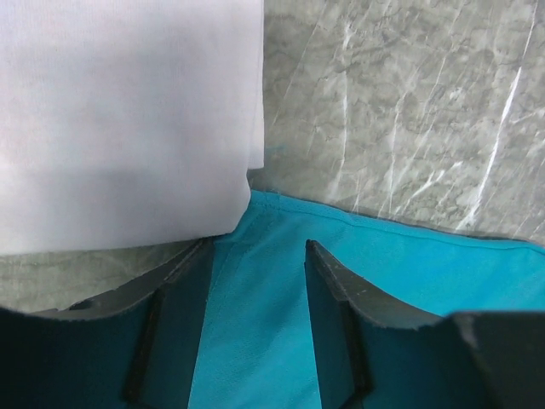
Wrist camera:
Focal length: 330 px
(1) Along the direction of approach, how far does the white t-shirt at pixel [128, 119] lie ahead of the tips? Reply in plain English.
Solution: The forward distance from the fingertips along the gripper's pointing direction to the white t-shirt at pixel [128, 119] is 0.2 in.
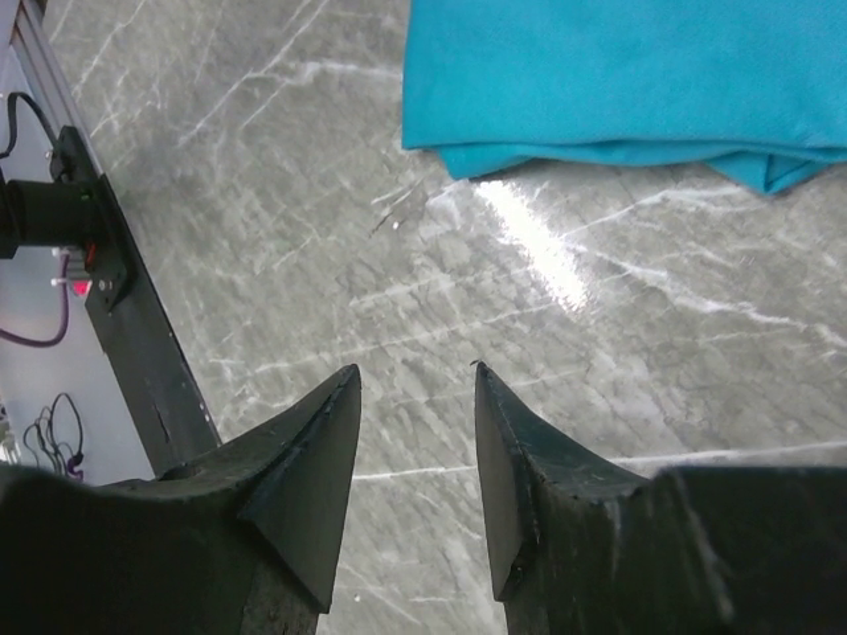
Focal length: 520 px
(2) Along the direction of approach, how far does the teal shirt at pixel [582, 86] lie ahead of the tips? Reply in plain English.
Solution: The forward distance from the fingertips along the gripper's pointing direction to the teal shirt at pixel [582, 86] is 4.7 in.
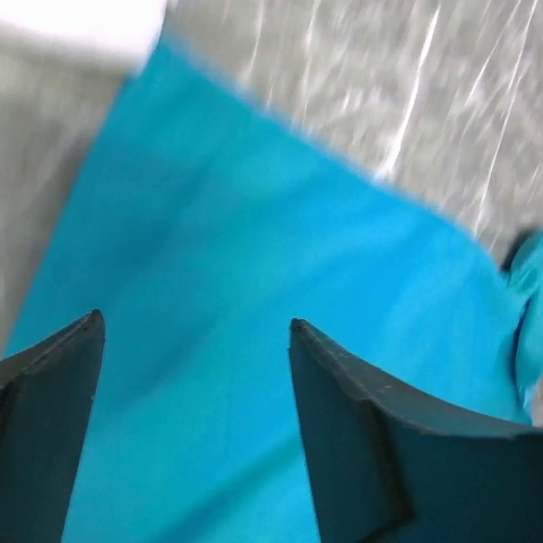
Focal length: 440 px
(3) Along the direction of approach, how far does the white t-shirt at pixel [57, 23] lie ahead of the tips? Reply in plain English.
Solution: The forward distance from the fingertips along the gripper's pointing direction to the white t-shirt at pixel [57, 23] is 3.7 in.
